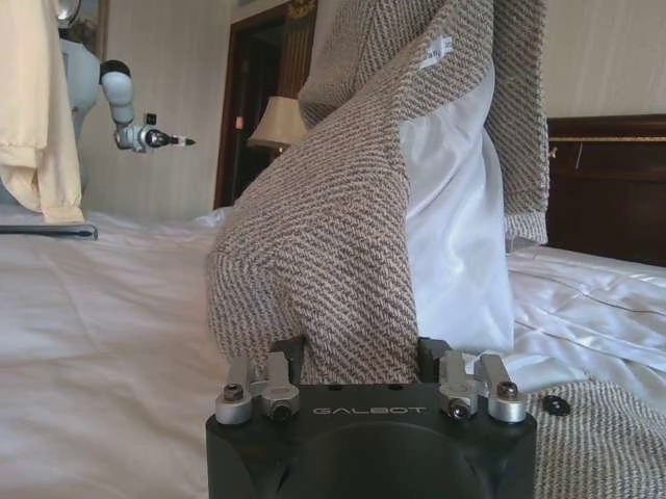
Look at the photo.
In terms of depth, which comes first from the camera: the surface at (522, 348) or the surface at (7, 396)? Of the two, the surface at (522, 348) and the surface at (7, 396), the one nearest the camera is the surface at (7, 396).
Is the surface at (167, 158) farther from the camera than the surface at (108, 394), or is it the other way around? Of the surface at (167, 158) and the surface at (108, 394), the one farther from the camera is the surface at (167, 158).
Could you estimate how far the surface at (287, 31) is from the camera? From the viewpoint of this photo, the surface at (287, 31) is 294.6 centimetres away.
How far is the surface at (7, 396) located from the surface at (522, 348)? The surface at (522, 348) lies at a distance from the surface at (7, 396) of about 56.7 centimetres.
